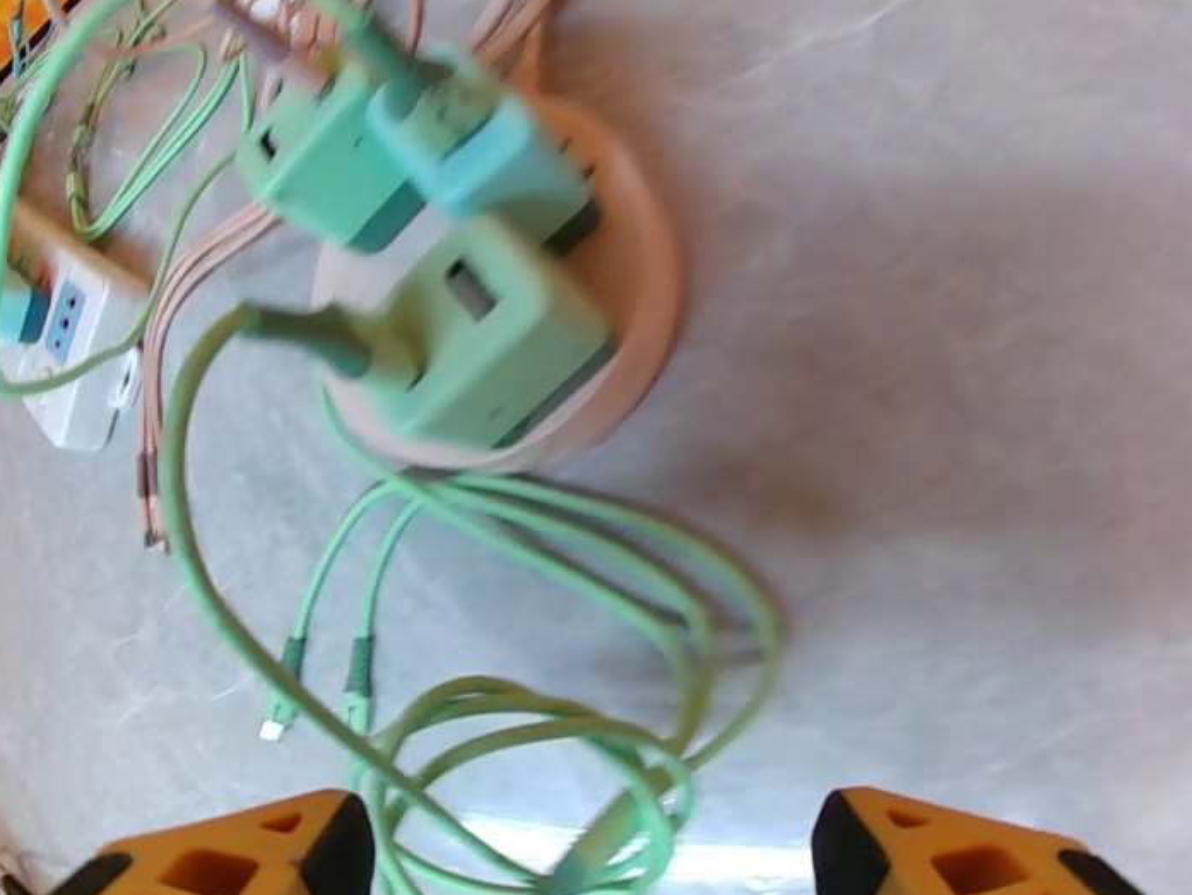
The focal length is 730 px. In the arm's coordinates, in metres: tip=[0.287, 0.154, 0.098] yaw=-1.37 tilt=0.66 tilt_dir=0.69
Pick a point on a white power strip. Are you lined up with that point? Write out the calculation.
White power strip: pixel (94, 296)
Where the gripper would land, going straight down: (723, 669)
Offset right in the picture ≈ -0.246 m
Offset up in the picture ≈ 0.127 m
Picture right, in the arm's axes = (cos(yaw), sin(yaw)) = (cos(-1.37), sin(-1.37)) = (0.199, -0.980)
Picture up, in the arm's axes = (-sin(yaw), cos(yaw)) = (0.980, 0.199)
Move = offset right × picture right + offset up × picture up = -0.246 × (0.199, -0.980) + 0.127 × (0.980, 0.199) = (0.076, 0.266) m
Goal = tip + move = (0.287, 0.154) + (0.076, 0.266) = (0.363, 0.420) m
Distance to move = √(0.076² + 0.266²) = 0.277 m
Lined up (within 0.02 m)? 0.277 ≥ 0.02, so no
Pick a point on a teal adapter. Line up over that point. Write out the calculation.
Teal adapter: pixel (308, 160)
Where the gripper would land, going straight down: (723, 669)
Offset right in the picture ≈ -0.072 m
Offset up in the picture ≈ 0.116 m
Picture right, in the arm's axes = (cos(yaw), sin(yaw)) = (cos(-1.37), sin(-1.37)) = (0.199, -0.980)
Picture up, in the arm's axes = (-sin(yaw), cos(yaw)) = (0.980, 0.199)
Move = offset right × picture right + offset up × picture up = -0.072 × (0.199, -0.980) + 0.116 × (0.980, 0.199) = (0.099, 0.094) m
Goal = tip + move = (0.287, 0.154) + (0.099, 0.094) = (0.386, 0.248) m
Distance to move = √(0.099² + 0.094²) = 0.137 m
Lined up before the move (within 0.02 m)? 0.137 ≥ 0.02, so no
